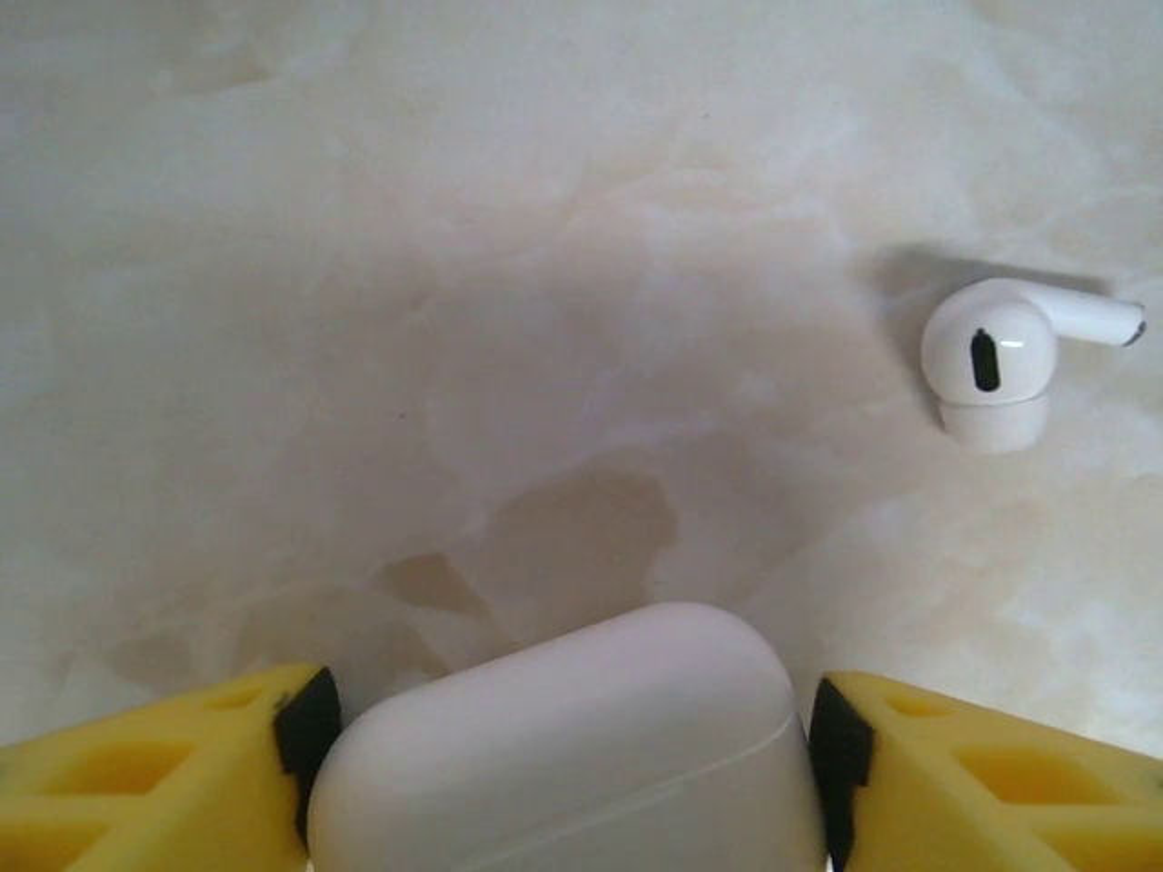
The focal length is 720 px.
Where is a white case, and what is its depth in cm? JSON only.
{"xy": [631, 743], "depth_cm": 7.6}
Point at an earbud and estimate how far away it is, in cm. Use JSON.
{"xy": [991, 336], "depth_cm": 8.6}
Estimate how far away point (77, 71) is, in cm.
8.8
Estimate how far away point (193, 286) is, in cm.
9.0
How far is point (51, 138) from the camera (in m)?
0.088
